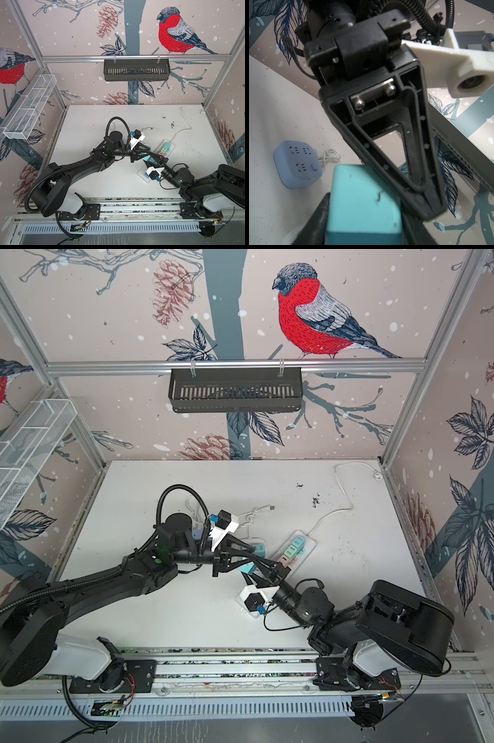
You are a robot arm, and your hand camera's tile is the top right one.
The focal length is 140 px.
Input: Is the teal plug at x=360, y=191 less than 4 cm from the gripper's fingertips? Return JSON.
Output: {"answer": true}
